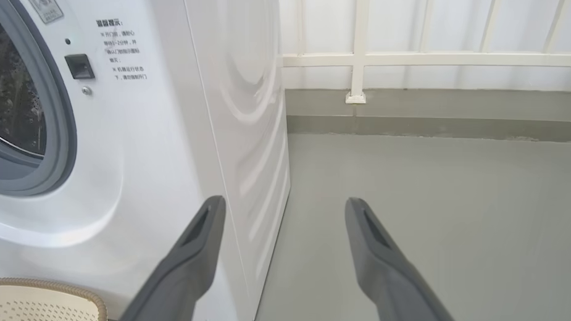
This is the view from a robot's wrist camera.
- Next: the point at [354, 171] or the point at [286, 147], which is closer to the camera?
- the point at [286, 147]
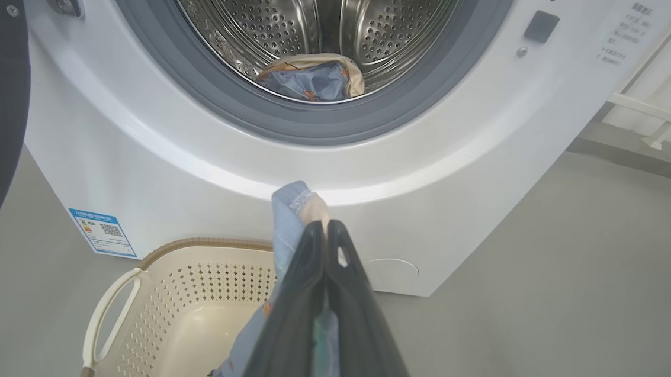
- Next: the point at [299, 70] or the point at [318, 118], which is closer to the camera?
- the point at [318, 118]
